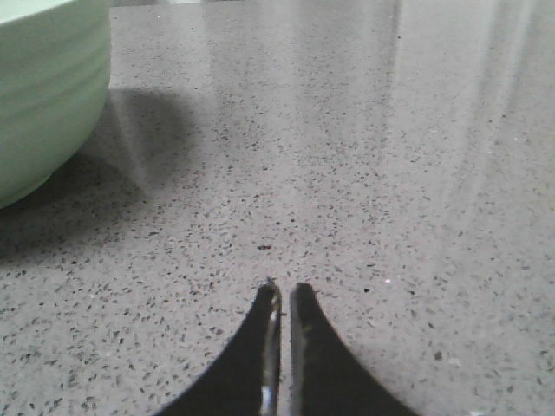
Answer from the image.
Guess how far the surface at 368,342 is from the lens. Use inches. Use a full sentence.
Seen from the camera, the surface at 368,342 lies at a depth of 5.8in.
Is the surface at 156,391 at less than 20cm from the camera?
yep
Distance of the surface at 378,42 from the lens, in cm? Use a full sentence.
Measured from the camera, the surface at 378,42 is 41.5cm away.
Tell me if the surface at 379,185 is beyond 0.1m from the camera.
yep
